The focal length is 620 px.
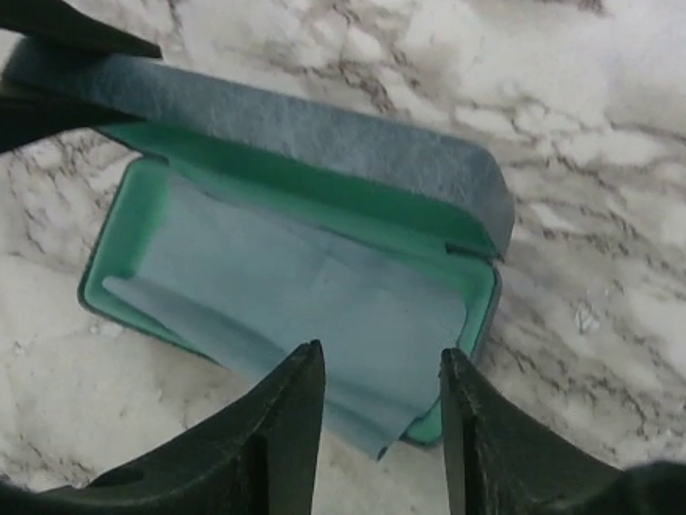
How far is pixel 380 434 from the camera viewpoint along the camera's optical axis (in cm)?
20.7

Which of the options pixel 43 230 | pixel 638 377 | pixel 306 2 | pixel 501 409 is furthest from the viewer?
pixel 43 230

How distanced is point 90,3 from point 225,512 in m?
0.348

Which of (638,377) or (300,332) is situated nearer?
(638,377)

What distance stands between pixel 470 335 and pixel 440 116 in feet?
0.295

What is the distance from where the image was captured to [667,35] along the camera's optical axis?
0.705 feet

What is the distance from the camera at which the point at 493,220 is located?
0.159m

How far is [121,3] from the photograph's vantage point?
0.338 meters

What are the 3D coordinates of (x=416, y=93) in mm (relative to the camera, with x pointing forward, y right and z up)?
(251, 30, 67)

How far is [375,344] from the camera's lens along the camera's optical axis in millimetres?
224

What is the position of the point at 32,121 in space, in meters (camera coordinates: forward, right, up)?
(0.169, -0.080, 0.035)

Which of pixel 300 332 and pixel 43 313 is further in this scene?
pixel 43 313

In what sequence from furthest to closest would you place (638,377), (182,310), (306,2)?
(306,2) > (182,310) > (638,377)

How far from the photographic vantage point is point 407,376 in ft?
0.711

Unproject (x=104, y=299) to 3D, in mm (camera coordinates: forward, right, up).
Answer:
(258, -96, -17)

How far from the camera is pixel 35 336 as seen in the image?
301 millimetres

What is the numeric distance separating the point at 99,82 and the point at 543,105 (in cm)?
15.1

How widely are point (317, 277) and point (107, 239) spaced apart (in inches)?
3.50

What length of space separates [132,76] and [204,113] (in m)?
0.028

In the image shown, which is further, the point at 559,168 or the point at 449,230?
the point at 559,168

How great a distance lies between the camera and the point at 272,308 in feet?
0.808

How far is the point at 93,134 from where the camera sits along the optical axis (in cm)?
32.1

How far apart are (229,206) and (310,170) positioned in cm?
9.2
